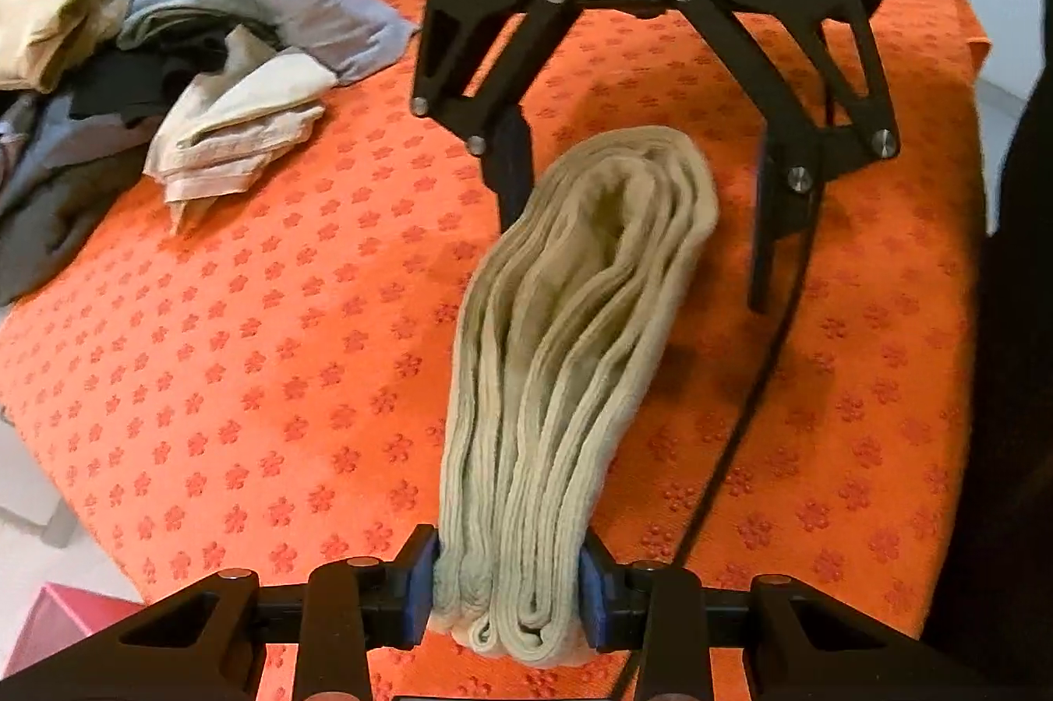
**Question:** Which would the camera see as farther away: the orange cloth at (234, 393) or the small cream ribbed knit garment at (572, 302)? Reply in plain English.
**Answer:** I think the orange cloth.

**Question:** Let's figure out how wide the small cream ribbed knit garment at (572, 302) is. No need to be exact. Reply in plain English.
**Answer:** 6 centimetres, roughly.

